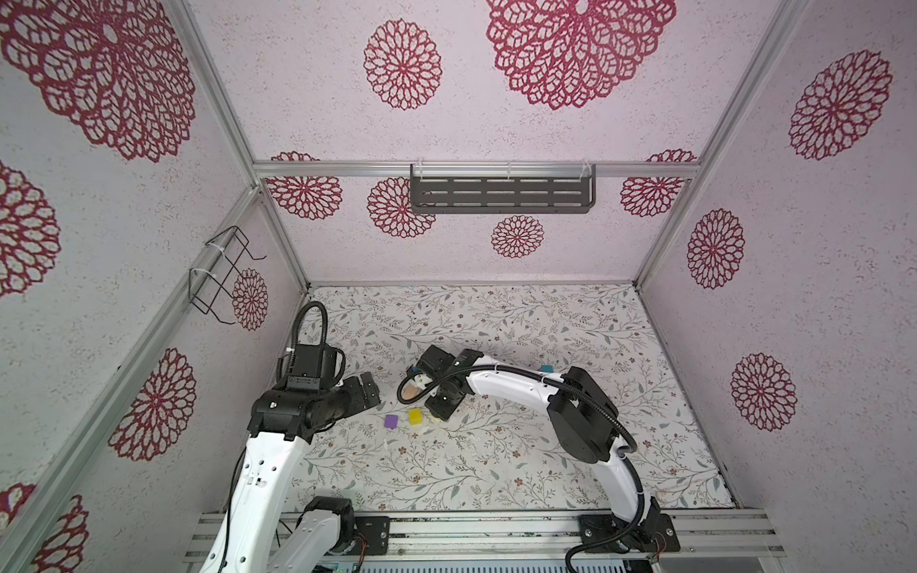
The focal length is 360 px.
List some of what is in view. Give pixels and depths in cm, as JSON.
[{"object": "yellow-green wood cube", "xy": [416, 417], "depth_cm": 91.9}, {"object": "aluminium base rail", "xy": [385, 536], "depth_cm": 74.7}]
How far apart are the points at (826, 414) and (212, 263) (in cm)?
125.6
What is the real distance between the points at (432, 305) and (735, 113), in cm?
92.1
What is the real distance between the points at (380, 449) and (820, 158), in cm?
108.8
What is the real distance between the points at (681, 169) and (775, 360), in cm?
53.1
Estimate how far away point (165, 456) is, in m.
0.687
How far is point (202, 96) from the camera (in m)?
0.788
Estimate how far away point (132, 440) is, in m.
0.616
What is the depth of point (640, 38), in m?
0.752
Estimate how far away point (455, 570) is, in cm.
72.1
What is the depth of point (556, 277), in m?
1.272
